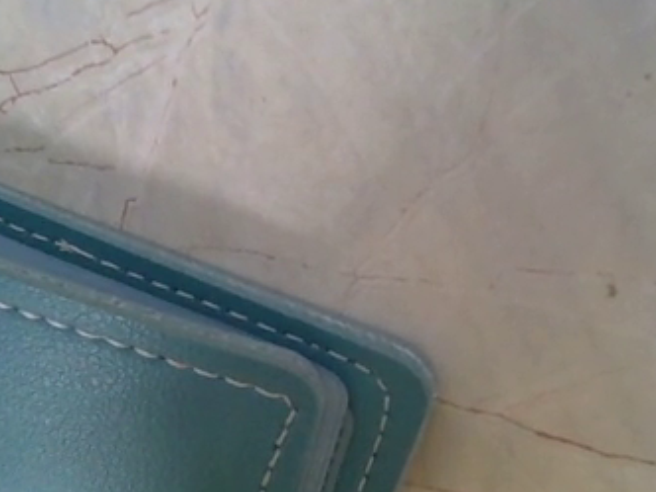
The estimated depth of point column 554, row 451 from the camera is 7.7 centimetres.
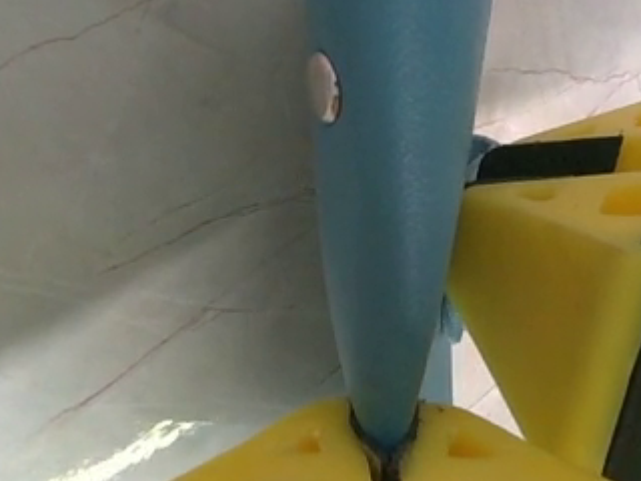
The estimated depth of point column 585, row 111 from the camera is 18.5 centimetres.
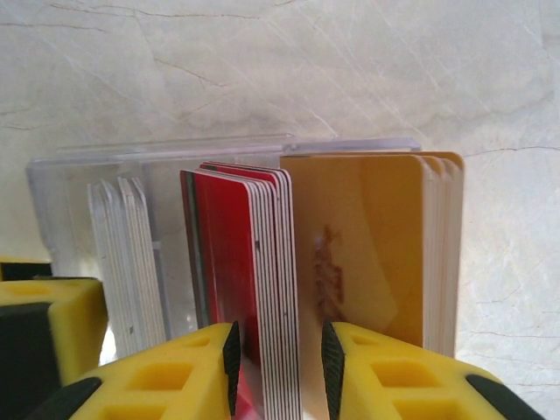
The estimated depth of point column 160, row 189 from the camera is 13.8 centimetres.
